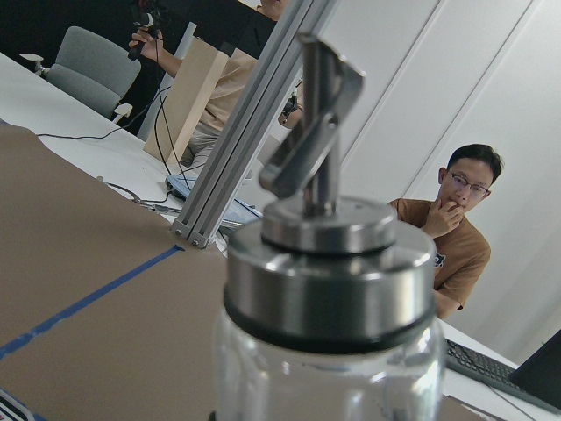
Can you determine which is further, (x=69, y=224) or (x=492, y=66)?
(x=492, y=66)

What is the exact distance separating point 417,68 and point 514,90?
0.54m

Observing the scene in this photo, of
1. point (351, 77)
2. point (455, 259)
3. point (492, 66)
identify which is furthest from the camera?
point (492, 66)

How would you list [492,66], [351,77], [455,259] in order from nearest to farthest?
[351,77] → [455,259] → [492,66]

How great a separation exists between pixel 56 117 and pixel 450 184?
1340 mm

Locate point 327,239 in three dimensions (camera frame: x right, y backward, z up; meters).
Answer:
(0.022, -0.198, -0.015)

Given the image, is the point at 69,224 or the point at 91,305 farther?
the point at 69,224

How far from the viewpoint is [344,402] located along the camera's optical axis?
0.19 metres

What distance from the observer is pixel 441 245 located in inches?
61.64

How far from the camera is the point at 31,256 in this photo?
44.1 cm

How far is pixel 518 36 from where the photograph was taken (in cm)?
220.8

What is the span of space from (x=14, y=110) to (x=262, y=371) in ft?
3.81

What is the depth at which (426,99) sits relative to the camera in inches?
92.36

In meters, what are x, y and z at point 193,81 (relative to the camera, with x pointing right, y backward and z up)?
(-0.274, -1.259, 0.397)

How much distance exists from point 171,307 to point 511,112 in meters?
2.38

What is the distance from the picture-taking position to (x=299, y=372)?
192 millimetres

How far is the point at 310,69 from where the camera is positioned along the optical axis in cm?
19.9

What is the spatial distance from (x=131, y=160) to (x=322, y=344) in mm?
1114

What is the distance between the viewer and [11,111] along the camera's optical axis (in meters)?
1.05

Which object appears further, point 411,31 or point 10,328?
point 411,31

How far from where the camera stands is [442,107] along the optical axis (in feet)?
7.67

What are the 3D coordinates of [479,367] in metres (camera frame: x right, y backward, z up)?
(0.514, -1.048, -0.409)

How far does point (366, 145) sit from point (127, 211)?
2.00m
